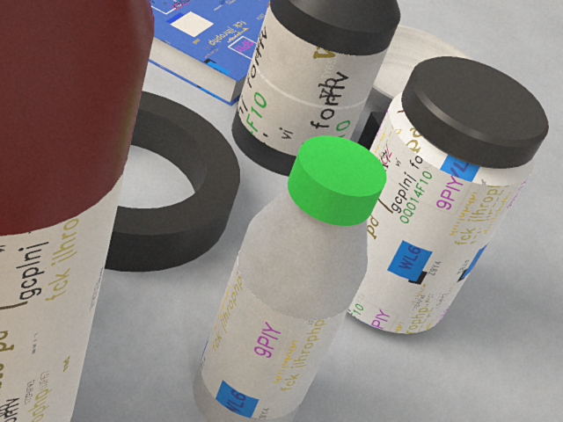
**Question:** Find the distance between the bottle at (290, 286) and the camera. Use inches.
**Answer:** 11.3 inches

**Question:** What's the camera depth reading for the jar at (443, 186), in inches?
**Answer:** 13.6 inches

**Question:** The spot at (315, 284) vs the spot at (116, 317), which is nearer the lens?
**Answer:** The spot at (315, 284)

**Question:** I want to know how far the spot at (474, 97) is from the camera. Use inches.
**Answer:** 13.8 inches

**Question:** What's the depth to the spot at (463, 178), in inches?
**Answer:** 13.4 inches

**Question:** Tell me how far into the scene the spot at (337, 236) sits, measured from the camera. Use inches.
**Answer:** 11.0 inches

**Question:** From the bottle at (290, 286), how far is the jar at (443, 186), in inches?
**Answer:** 3.6 inches

